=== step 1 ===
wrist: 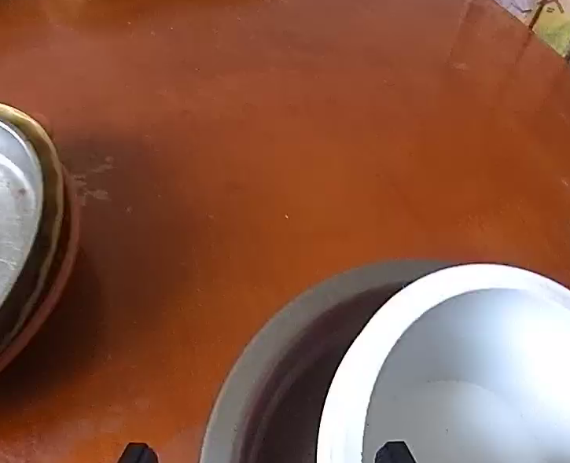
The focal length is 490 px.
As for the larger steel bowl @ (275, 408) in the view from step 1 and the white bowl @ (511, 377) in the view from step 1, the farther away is the white bowl.
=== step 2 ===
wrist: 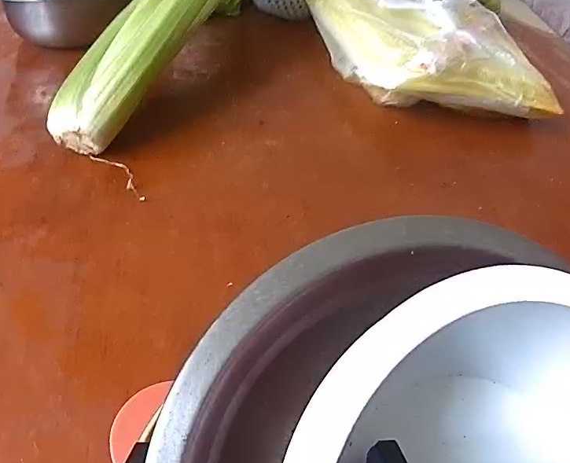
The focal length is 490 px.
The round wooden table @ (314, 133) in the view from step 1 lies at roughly 25 cm from the camera.
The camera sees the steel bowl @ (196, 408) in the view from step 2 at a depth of 9 cm.
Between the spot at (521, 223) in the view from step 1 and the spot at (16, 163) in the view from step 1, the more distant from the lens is the spot at (521, 223) in the view from step 1.
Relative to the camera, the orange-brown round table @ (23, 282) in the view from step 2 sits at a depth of 22 cm.
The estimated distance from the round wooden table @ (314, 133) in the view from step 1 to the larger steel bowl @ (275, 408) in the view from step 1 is 17 cm.
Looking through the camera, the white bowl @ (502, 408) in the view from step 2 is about 12 cm away.
